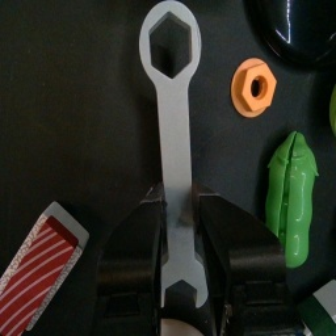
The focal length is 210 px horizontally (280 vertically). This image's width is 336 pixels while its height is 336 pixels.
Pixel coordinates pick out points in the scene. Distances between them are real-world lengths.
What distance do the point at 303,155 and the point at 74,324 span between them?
0.215 metres

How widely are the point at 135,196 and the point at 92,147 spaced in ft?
0.143

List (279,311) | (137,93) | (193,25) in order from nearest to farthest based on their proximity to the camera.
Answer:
(279,311) → (193,25) → (137,93)

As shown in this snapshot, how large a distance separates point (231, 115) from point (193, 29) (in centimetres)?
7.0

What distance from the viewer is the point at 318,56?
15.7cm

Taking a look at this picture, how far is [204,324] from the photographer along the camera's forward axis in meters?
0.194

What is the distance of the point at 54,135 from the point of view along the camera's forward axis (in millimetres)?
152

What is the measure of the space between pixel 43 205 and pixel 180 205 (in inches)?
4.33

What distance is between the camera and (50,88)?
14.7 centimetres

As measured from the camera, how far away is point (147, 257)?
0.236 feet

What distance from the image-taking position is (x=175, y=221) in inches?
4.89

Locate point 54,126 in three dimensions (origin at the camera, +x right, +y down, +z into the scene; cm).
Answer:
(-8.5, -2.2, 15.1)

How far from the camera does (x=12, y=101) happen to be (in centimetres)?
14.6

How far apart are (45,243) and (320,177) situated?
22.6 cm

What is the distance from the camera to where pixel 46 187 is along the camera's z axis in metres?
0.157

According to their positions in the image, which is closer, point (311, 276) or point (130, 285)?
point (130, 285)

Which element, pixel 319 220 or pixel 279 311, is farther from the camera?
pixel 319 220

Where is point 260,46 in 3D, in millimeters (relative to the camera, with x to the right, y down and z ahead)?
(71, -70, 160)

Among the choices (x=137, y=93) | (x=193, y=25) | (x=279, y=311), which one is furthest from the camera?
(x=137, y=93)

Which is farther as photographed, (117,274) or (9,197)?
(9,197)

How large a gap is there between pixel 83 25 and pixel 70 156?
0.235ft

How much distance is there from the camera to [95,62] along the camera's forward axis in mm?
148

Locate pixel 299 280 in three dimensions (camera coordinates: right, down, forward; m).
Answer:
(0.124, 0.081, 0.194)
